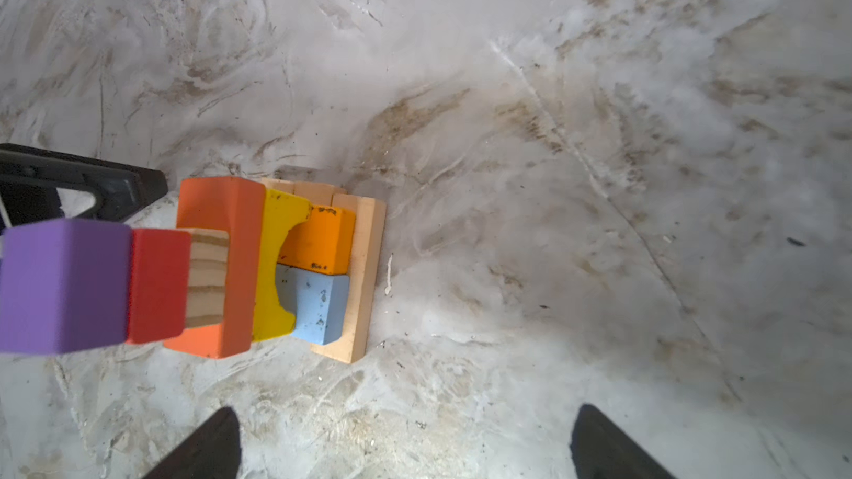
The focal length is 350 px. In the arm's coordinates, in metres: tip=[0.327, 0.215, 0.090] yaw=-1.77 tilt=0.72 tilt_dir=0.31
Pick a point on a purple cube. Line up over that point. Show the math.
Purple cube: at (59, 285)
Going straight down, the gripper lands at: (466, 367)
Gap right in the picture ~ -0.066 m
Gap up in the picture ~ 0.035 m
Picture right, in the arm's axes = (cos(yaw), sin(yaw)) = (cos(-1.77), sin(-1.77)) = (-0.198, -0.980)
Picture up, in the arm's axes = (-sin(yaw), cos(yaw)) = (0.980, -0.198)
Move = gap right * picture right + gap up * picture up = -0.066 * (-0.198, -0.980) + 0.035 * (0.980, -0.198) = (0.047, 0.058) m
Goal = tip + move = (0.327, 0.215) + (0.047, 0.058) = (0.374, 0.273) m
Distance to move = sqrt(0.047**2 + 0.058**2) = 0.075 m
Already lined up (within 0.02 m)? 0.075 >= 0.02, so no
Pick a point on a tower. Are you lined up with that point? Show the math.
Tower: at (233, 261)
Going straight down, the gripper lands at: (466, 367)
Gap right in the picture ~ -0.063 m
Gap up in the picture ~ 0.042 m
Picture right, in the arm's axes = (cos(yaw), sin(yaw)) = (cos(-1.77), sin(-1.77)) = (-0.198, -0.980)
Picture up, in the arm's axes = (-sin(yaw), cos(yaw)) = (0.980, -0.198)
Move = gap right * picture right + gap up * picture up = -0.063 * (-0.198, -0.980) + 0.042 * (0.980, -0.198) = (0.054, 0.053) m
Goal = tip + move = (0.327, 0.215) + (0.054, 0.053) = (0.381, 0.268) m
Distance to move = sqrt(0.054**2 + 0.053**2) = 0.076 m
Lined up (within 0.02 m)? 0.076 >= 0.02, so no
